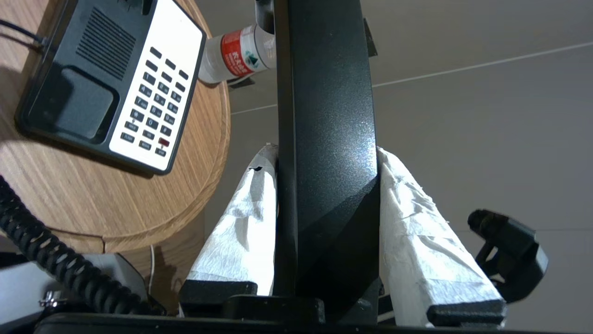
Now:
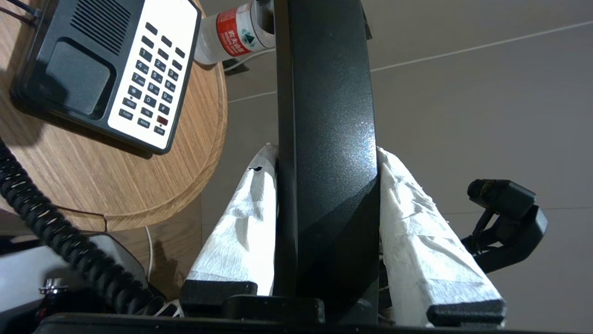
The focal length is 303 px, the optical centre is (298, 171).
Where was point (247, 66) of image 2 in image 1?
[252, 79]
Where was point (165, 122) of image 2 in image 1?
[166, 144]
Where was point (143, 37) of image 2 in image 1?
[147, 61]
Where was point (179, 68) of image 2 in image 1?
[183, 90]
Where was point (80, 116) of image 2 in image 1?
[81, 141]
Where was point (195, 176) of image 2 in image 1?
[196, 194]
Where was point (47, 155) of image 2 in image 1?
[48, 179]
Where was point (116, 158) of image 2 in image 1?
[116, 180]
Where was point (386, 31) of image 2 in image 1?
[390, 48]
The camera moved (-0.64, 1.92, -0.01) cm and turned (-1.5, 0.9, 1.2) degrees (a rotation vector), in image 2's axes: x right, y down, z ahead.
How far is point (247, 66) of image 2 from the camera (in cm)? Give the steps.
In image 1: (252, 79)
Lens distortion: small
With the camera's turn undone = (252, 79) rotated by (1.5, -0.9, -1.2) degrees = (245, 71)
Parallax in y = 71 − 66 = 5 px, too small to triangulate
Estimated depth ≈ 96.1 cm
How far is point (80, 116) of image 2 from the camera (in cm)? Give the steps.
In image 1: (81, 141)
Lens distortion: small
With the camera's turn undone = (81, 141) rotated by (1.5, -0.9, -1.2) degrees = (72, 137)
Parallax in y = 137 − 116 = 21 px
Pixels from centre = 137 − 171 = -34 px
Depth = (focal length × move down − pixels from centre × move ahead) / parallax = (303 × 1.92 − (-34) × (-0.01)) / 21 = (581.76 − 0.34) / 21 = 581.42 / 21 = 27.7 cm
